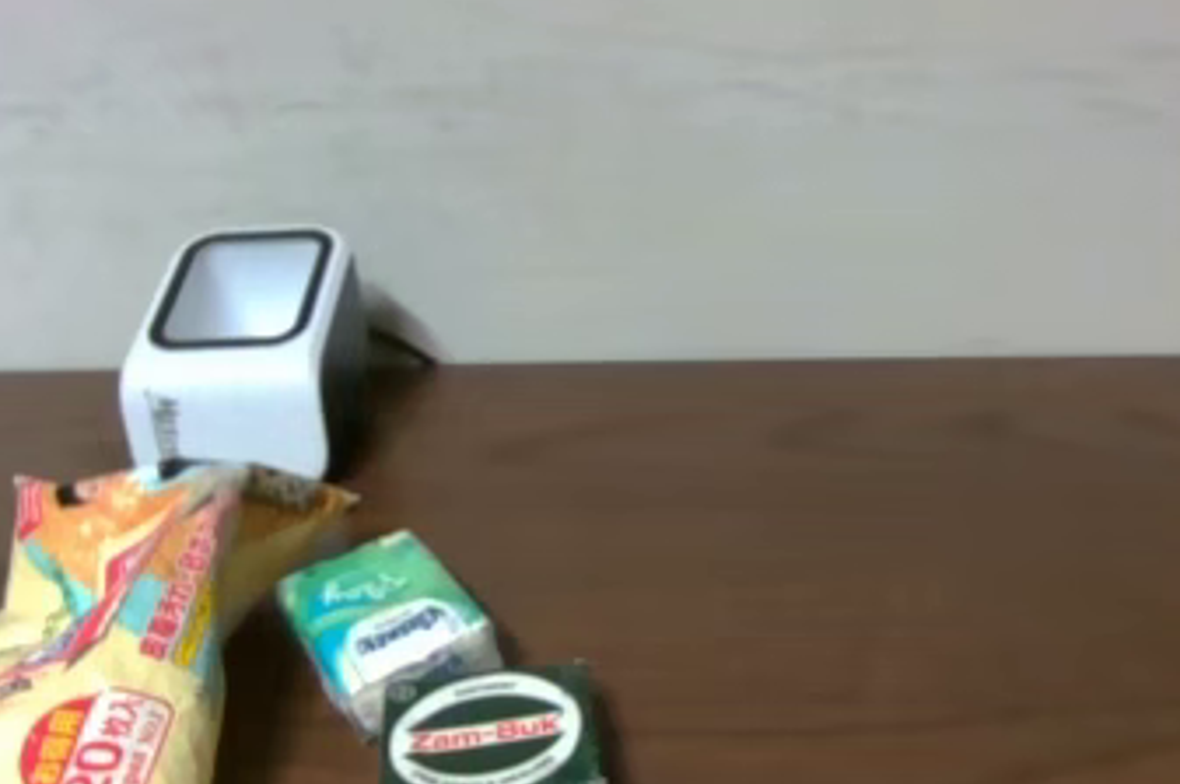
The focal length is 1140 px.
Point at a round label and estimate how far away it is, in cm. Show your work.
Position in the image: (484, 736)
Endpoints: (389, 750), (580, 726)
Size in pixels = sqrt((580 - 389)^2 + (750 - 726)^2) = 193 px
Actual size: about 5.5 cm
Distance from the camera = focal length * actual size / size in pixels = 1140 * 5.5 / 193 = 32.5 cm
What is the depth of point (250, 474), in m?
0.393
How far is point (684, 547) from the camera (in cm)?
45.4
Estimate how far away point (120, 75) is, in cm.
55.5
